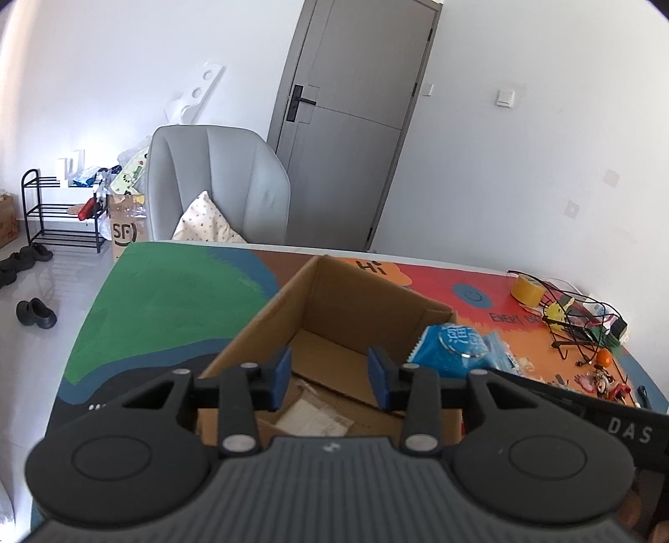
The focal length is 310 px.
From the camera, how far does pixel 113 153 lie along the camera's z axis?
1.450 metres

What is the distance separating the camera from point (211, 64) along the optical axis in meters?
1.362

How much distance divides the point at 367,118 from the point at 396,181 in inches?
18.60

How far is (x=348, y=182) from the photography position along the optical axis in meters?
2.030

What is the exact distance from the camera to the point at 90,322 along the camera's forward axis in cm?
27.5

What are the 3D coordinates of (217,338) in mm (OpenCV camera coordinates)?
(-124, 66, 322)

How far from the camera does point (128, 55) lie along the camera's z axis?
116.0 cm

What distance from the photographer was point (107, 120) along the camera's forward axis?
1.328 meters

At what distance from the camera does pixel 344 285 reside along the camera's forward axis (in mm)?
325

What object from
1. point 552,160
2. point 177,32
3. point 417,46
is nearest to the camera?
point 552,160

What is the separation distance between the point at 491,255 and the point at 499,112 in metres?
0.682

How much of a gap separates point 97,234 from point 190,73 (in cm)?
110.4

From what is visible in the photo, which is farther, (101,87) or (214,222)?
(101,87)

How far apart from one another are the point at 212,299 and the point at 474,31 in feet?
6.237

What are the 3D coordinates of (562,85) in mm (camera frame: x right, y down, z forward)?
(910, -757, 778)

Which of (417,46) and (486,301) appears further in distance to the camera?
(417,46)

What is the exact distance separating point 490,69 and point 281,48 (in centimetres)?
116.4

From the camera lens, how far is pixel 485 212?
4.125 feet

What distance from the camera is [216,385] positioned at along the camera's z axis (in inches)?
3.70

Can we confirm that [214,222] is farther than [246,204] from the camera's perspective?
No

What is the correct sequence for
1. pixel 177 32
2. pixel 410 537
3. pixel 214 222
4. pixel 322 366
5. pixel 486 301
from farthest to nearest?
pixel 177 32, pixel 214 222, pixel 486 301, pixel 322 366, pixel 410 537

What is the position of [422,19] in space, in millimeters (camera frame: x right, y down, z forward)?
(619, -1749, 1474)

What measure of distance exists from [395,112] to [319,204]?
82.6 centimetres
